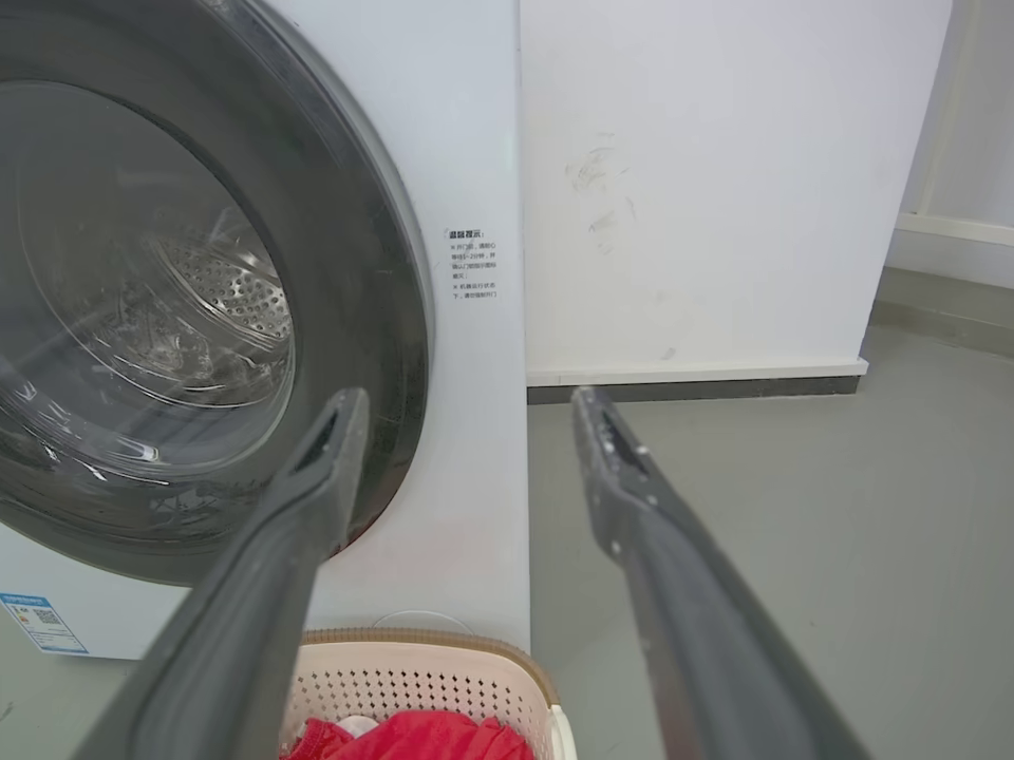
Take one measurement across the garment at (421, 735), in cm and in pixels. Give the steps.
Real size ≈ 21.1 cm
Edges: (304, 735), (519, 735)
Apparent size = 519 - 304 = 215 px
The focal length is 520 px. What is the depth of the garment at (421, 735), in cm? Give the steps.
Distance = focal length × real size / apparent size = 520 × 21.1 / 215 = 51.0 cm
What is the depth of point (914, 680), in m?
0.535
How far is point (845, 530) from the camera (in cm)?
72.2
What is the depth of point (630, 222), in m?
0.887
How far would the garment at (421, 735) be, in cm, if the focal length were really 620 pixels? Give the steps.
Distance = focal length × real size / apparent size = 620 × 21.1 / 215 = 60.8 cm
